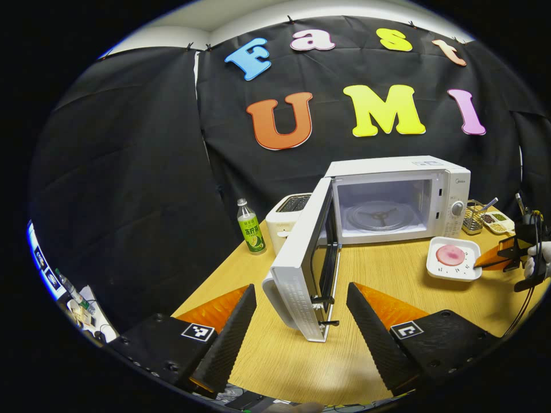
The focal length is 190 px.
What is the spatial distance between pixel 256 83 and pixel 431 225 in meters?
0.963

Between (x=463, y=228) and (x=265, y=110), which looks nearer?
(x=463, y=228)

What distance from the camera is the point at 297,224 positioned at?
0.228 m

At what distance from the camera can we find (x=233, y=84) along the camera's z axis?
70.0 centimetres

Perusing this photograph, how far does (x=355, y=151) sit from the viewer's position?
710 mm

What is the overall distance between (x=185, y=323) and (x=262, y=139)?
816 millimetres

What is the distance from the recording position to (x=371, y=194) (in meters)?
0.604

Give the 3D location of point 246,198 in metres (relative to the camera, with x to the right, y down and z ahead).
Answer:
(-0.145, -0.043, 0.903)

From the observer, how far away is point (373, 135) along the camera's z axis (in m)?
0.657

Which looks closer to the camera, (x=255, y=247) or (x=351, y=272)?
(x=351, y=272)

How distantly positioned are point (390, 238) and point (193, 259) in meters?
0.851

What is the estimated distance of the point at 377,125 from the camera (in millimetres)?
634

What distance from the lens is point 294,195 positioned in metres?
0.644

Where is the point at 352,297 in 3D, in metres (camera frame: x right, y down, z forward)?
(0.058, 0.084, 0.121)

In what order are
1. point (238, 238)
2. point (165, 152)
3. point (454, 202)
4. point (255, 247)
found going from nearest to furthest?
1. point (454, 202)
2. point (255, 247)
3. point (165, 152)
4. point (238, 238)

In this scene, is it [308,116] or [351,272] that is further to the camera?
[308,116]

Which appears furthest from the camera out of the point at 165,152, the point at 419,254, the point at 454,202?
the point at 165,152

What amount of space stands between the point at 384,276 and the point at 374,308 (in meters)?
0.344

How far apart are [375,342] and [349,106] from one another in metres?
0.859

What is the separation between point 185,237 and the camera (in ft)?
2.579

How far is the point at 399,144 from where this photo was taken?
2.073 ft

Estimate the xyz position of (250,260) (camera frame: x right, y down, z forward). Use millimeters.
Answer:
(-84, 194, 560)

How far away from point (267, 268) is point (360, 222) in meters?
0.334
